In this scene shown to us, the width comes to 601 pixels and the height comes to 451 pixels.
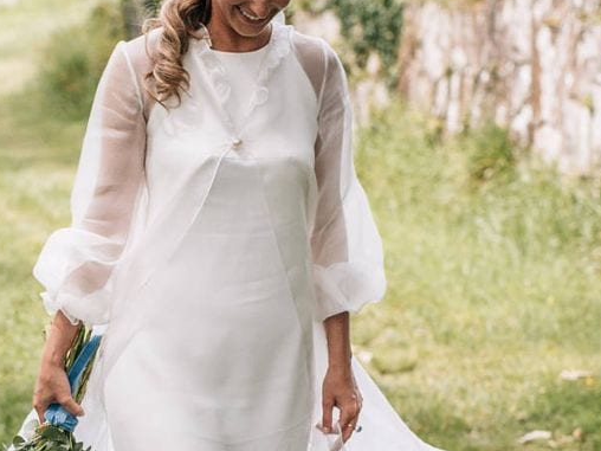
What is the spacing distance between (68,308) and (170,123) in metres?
0.48

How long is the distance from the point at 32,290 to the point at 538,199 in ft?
10.2

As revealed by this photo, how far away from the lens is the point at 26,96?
16.8 meters

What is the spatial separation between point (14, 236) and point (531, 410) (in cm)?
478

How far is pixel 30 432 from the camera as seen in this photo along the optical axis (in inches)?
137

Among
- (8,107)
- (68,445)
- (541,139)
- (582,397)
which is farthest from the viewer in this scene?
(8,107)

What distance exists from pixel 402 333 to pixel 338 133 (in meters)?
4.05

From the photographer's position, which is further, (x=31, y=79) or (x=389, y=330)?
(x=31, y=79)

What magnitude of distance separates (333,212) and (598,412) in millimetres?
3086

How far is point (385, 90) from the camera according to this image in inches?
444

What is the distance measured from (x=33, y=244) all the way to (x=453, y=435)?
4.39 meters

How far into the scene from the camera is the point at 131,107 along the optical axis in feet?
10.8

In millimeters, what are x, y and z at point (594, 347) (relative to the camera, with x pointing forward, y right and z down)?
(7025, 1415, 586)

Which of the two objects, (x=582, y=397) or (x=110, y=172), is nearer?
(x=110, y=172)

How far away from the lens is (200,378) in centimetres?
326

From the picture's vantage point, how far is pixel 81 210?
11.1 feet

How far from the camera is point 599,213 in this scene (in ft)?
27.5

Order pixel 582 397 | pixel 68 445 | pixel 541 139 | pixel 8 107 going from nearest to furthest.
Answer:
pixel 68 445, pixel 582 397, pixel 541 139, pixel 8 107

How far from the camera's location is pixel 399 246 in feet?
29.1

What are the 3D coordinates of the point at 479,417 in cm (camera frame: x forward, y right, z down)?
(633, 78, 83)

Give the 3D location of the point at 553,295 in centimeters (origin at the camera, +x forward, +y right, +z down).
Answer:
(773, 134, 37)

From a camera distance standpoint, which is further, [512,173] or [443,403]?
[512,173]

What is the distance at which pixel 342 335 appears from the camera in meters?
3.50
